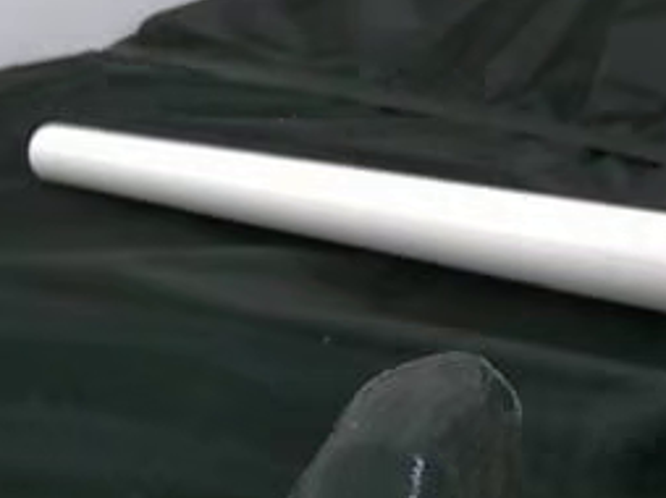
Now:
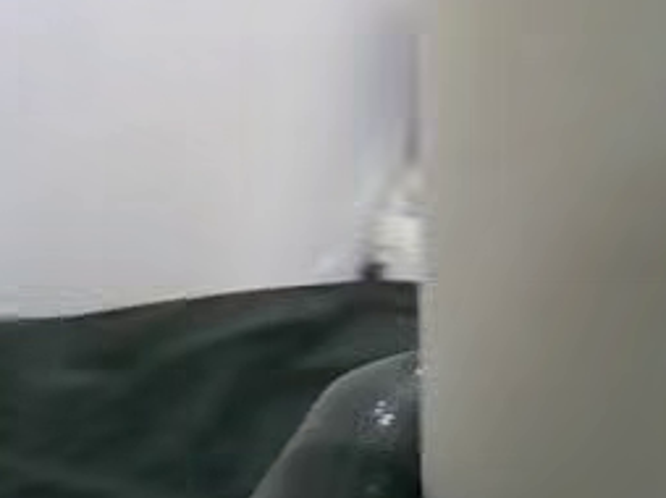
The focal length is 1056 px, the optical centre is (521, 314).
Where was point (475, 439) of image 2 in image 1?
moved
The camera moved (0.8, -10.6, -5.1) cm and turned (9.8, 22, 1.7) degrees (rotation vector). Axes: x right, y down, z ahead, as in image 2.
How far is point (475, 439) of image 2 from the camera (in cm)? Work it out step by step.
In image 1: it moved, so can't triangulate
Estimated depth ≈ 6.3 cm
